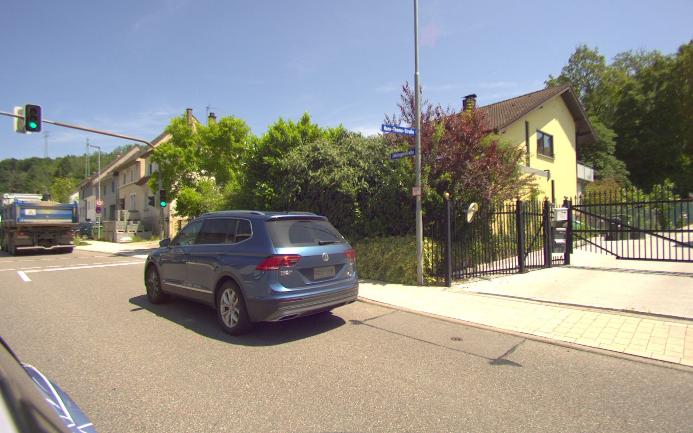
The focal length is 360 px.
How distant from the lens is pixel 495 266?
9.72m

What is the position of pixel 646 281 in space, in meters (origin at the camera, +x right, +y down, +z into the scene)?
(6.02, 1.27, 7.09)

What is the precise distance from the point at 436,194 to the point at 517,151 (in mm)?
3443

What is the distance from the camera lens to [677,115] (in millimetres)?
38515

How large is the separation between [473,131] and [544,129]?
16.8 metres

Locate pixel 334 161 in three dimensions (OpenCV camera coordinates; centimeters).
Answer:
(-19, -141, 977)

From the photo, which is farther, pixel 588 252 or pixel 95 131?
pixel 95 131

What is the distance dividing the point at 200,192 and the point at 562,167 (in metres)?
22.8

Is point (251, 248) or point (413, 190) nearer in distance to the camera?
point (251, 248)

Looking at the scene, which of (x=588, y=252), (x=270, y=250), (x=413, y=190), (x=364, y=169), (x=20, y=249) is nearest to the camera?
(x=270, y=250)

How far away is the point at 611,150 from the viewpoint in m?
35.7

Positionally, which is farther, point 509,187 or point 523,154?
point 509,187

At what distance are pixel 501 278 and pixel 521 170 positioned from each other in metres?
3.57

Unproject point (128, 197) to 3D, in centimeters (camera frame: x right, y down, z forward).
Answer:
(-2194, -181, 3715)

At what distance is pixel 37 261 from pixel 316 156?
13658 mm

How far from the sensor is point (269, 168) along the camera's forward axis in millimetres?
11969

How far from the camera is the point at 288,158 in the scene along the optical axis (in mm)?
10810

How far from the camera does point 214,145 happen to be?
18.3 meters

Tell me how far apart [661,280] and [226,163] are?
1804cm

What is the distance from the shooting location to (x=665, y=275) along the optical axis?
7428 millimetres

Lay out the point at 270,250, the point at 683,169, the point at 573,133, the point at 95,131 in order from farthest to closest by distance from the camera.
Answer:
the point at 683,169
the point at 573,133
the point at 95,131
the point at 270,250

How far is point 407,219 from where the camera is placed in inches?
365

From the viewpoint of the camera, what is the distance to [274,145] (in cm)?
1149
